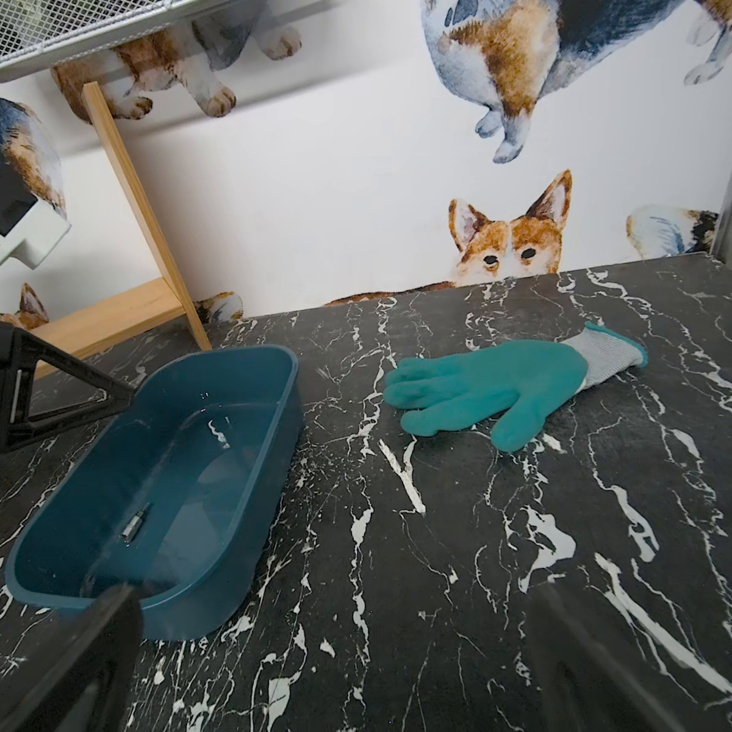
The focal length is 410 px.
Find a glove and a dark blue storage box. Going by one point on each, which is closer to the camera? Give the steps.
Glove: pixel (521, 377), depth ≈ 36.4 cm
Dark blue storage box: pixel (191, 455), depth ≈ 40.8 cm
Compare the depths: 36.4 < 40.8
Closer to the camera: glove
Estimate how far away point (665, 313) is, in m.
0.41
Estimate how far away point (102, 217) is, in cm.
62.8
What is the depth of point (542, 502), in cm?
28.8
